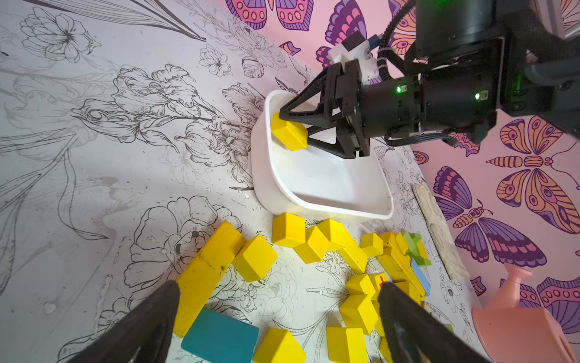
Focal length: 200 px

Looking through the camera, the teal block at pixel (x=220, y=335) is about 16.0 centimetres away.
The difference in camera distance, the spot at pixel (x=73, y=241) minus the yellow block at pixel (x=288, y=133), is -14.6 centimetres.
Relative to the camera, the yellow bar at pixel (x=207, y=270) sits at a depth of 18.1 centimetres.
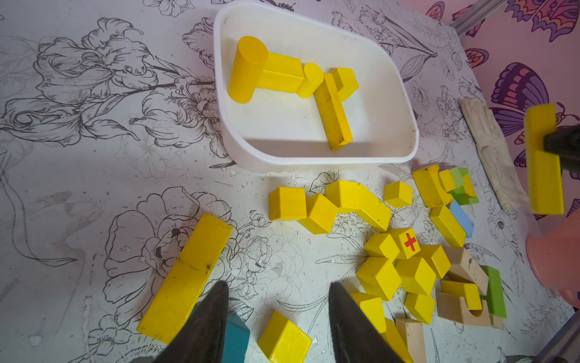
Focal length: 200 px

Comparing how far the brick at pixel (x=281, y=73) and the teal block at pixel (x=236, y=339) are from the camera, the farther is the brick.
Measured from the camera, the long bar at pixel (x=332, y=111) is 26.4 centimetres away.
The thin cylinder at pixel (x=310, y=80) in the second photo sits 25.6 centimetres from the camera.
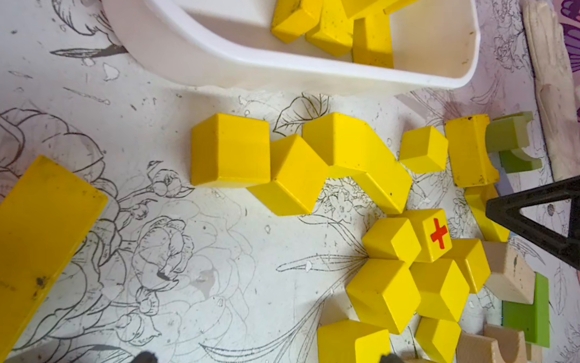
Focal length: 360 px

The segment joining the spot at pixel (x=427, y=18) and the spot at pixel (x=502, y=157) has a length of 19.1 centimetres.
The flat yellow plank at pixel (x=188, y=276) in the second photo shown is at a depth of 16.4 centimetres.
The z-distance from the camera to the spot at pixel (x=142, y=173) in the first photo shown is 19.9 centimetres.
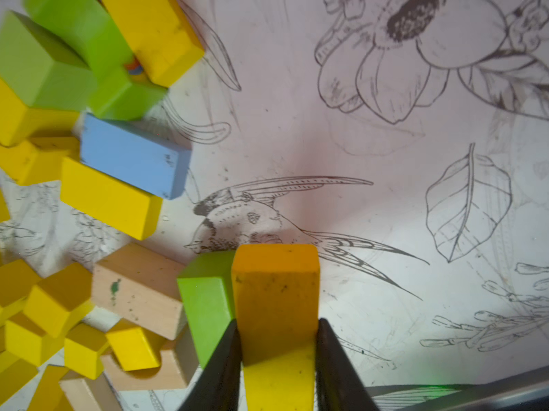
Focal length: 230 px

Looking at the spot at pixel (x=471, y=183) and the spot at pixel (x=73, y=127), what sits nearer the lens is the spot at pixel (x=471, y=183).
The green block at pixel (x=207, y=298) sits 13.1 centimetres from the camera.
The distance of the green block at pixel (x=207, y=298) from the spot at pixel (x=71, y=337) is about 14.3 centimetres.
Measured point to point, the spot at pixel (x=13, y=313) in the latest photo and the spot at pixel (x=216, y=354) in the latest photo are 21.4 centimetres apart.
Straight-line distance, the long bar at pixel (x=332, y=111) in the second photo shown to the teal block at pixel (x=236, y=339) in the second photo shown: 24.5 centimetres.
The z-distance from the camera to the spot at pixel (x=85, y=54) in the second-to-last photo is 15.7 centimetres.
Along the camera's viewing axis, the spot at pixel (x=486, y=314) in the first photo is 45.3 centimetres out.
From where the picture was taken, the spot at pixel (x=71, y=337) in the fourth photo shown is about 18.7 centimetres away.
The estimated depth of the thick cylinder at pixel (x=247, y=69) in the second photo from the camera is 19.6 centimetres.
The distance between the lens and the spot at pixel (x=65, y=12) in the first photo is 22.2 centimetres.
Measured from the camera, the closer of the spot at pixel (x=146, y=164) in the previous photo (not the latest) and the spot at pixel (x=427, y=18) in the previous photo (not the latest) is the spot at pixel (x=146, y=164) in the previous photo (not the latest).
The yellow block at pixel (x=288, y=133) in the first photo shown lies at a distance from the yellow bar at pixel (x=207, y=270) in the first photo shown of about 19.6 centimetres.
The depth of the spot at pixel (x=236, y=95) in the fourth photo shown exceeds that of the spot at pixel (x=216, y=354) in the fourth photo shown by 5.3 centimetres.
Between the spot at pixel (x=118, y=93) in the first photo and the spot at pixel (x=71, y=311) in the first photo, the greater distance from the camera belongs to the spot at pixel (x=118, y=93) in the first photo.
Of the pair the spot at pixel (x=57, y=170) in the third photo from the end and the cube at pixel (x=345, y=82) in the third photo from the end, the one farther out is the cube at pixel (x=345, y=82) in the third photo from the end.
